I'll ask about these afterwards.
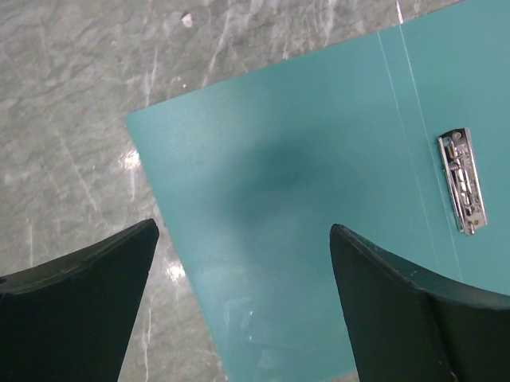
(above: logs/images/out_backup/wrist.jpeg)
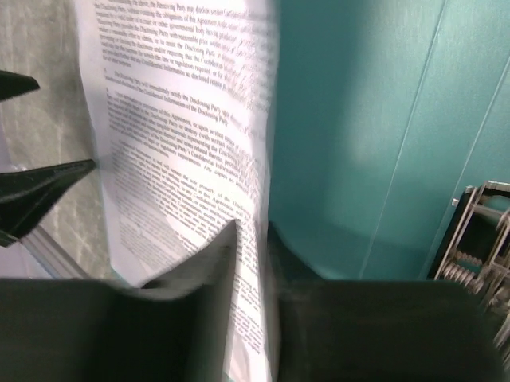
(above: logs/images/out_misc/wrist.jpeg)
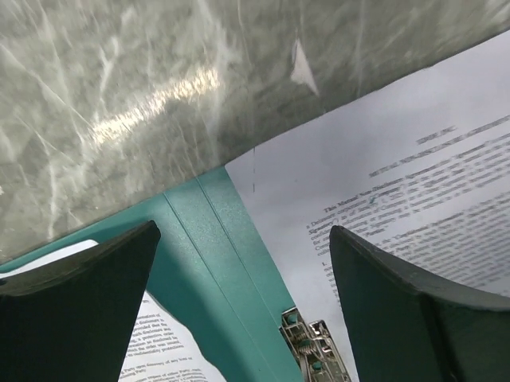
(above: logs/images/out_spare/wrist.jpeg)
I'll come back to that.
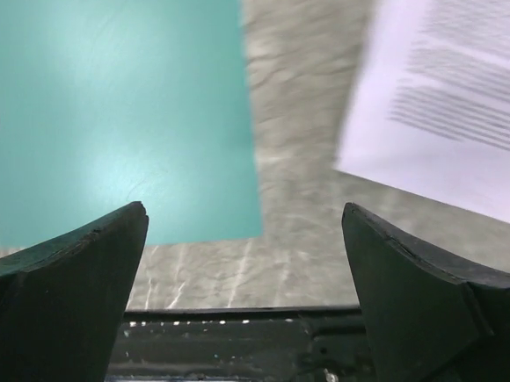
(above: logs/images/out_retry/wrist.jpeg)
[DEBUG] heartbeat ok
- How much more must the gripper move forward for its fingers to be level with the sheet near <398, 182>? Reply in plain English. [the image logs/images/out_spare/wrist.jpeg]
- Roughly 0.033 metres.
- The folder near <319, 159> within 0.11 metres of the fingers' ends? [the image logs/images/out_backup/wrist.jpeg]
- No.
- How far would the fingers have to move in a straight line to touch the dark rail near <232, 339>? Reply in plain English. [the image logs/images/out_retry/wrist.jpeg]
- About 0.200 metres straight-line.
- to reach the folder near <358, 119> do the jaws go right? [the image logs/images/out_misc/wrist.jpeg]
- Yes.
